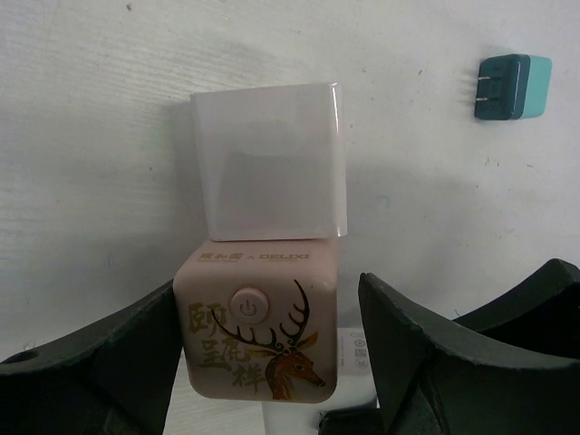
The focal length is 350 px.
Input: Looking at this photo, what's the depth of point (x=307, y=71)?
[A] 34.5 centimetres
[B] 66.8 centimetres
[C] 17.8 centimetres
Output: [C] 17.8 centimetres
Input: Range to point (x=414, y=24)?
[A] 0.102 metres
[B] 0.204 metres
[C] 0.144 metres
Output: [B] 0.204 metres
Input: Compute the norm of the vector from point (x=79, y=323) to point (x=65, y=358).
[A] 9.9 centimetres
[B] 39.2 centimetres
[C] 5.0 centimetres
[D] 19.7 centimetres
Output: [A] 9.9 centimetres
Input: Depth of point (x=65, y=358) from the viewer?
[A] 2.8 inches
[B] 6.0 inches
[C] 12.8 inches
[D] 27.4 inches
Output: [A] 2.8 inches
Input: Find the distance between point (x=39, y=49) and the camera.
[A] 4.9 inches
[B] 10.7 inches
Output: [A] 4.9 inches
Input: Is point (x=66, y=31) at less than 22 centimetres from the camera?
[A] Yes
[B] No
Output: [A] Yes
